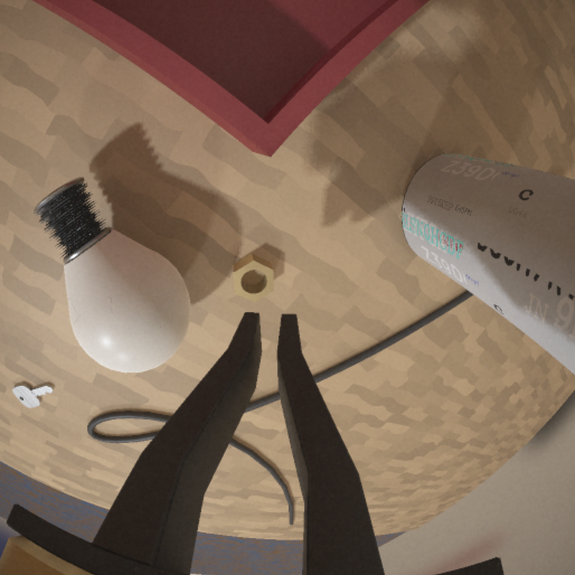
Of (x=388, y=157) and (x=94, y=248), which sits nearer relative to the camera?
(x=94, y=248)

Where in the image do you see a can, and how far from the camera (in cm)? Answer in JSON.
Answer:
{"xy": [520, 248], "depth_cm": 8.1}

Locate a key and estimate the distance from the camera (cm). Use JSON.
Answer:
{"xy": [30, 393], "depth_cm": 15.8}

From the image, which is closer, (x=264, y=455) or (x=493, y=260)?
(x=493, y=260)

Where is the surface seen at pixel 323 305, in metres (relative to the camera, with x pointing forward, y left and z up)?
(0.175, -0.021, -0.011)

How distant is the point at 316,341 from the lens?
0.608ft

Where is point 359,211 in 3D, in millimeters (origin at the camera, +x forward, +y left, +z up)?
(153, -37, 39)

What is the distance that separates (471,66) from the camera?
124 mm

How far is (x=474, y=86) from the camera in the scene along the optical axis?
130 millimetres

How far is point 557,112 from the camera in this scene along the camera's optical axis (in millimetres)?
144

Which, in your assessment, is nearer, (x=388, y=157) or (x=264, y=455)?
(x=388, y=157)

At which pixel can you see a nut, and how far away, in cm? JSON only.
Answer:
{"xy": [257, 288], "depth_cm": 15.6}

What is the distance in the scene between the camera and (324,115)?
5.04 inches

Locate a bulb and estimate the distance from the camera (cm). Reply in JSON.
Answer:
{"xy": [115, 286], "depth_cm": 9.8}

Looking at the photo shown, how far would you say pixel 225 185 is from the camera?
13.5cm

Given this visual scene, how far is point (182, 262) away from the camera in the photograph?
14.7cm

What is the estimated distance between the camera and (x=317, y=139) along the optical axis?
0.133 meters

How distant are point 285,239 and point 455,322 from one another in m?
0.147

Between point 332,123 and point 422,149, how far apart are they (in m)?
0.053

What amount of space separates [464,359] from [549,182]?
0.635 feet

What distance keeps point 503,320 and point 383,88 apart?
215 millimetres
